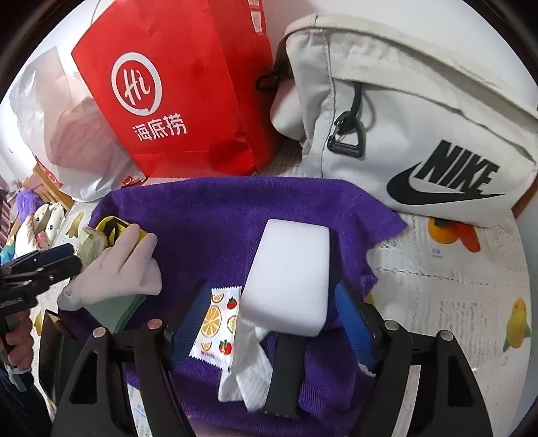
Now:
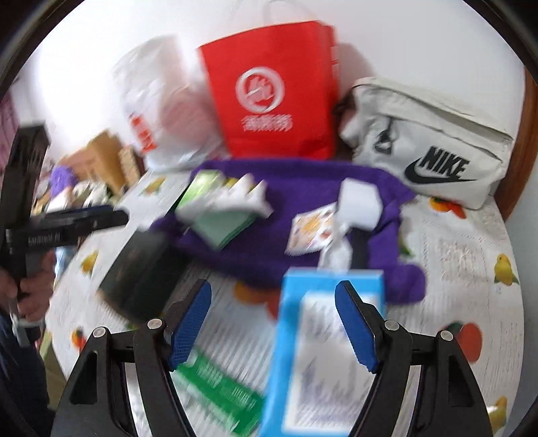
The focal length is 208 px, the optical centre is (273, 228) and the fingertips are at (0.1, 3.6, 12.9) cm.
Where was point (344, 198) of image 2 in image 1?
[258, 269]
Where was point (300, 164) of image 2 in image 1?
[207, 187]
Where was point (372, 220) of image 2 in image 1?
[311, 316]
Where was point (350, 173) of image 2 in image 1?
[286, 195]
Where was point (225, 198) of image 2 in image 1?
[93, 284]
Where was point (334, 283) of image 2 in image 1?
out of view
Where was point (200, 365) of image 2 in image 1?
out of view
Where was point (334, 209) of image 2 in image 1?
[242, 295]
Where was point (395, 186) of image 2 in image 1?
[369, 218]
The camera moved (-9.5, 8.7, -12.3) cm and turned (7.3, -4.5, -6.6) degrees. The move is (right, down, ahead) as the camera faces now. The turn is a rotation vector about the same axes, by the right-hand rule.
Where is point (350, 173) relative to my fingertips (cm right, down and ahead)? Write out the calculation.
In image 1: (286, 195)
Lens distortion: too large to triangulate
Estimated depth ≈ 31.6 cm
Right of the camera ≈ 12.7 cm
Down from the camera ≈ -9.1 cm
Offset = (right, down, depth) − fingertips = (12.7, -9.1, 31.6) − (0.1, 3.6, 12.9) = (12.6, -12.7, 18.7) cm
If I closed now, would that point be between the fingertips? no
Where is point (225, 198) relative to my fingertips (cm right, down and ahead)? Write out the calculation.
In image 1: (93, 284)
Lens distortion: too large to triangulate
Estimated depth ≈ 25.5 cm
Right of the camera ≈ -6.0 cm
Down from the camera ≈ -3.8 cm
Offset = (right, down, depth) − fingertips = (-6.0, -3.8, 25.5) − (0.1, 3.6, 12.9) = (-6.1, -7.4, 12.6) cm
If I closed now, would that point be between the fingertips? no
